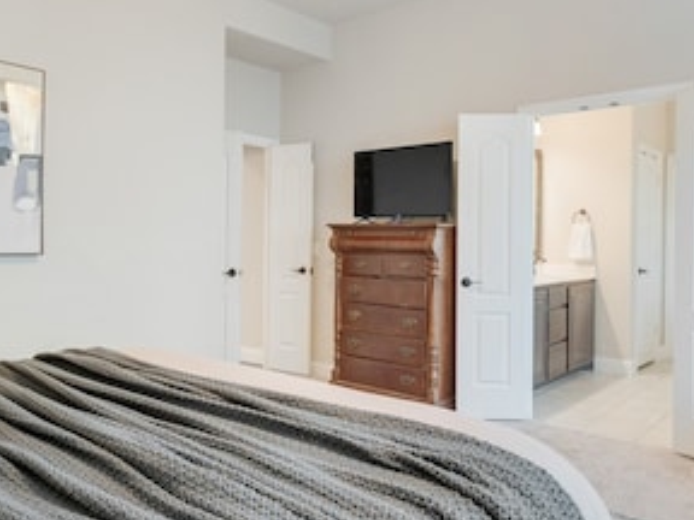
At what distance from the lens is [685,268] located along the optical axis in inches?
131

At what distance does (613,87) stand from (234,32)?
260 centimetres

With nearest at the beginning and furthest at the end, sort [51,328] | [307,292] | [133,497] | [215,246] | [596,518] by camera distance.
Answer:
[133,497]
[596,518]
[51,328]
[215,246]
[307,292]

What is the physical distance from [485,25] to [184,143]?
2.22m

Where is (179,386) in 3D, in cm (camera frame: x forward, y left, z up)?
(185, 50, -37)

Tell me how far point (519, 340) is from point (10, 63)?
3397 mm

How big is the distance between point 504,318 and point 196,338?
6.73ft

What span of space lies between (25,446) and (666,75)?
3.59m

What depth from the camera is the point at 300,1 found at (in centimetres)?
457

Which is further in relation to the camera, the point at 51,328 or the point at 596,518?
the point at 51,328

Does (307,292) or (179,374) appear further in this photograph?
(307,292)

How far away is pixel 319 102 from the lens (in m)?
5.24

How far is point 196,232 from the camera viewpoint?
4102 mm

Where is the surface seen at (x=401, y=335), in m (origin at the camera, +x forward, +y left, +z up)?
(4.31, -0.38, -0.52)

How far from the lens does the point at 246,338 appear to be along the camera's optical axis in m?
6.00

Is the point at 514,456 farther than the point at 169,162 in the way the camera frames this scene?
No

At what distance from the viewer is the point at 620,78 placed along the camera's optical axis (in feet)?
12.0

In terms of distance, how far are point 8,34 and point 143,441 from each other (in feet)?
8.96

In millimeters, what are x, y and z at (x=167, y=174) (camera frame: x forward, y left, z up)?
(3928, 1145, 552)

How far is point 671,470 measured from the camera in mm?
3158

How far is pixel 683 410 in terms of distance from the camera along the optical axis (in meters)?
3.35

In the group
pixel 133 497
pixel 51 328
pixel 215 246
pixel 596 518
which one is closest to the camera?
pixel 133 497

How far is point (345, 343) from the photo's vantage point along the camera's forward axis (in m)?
4.63
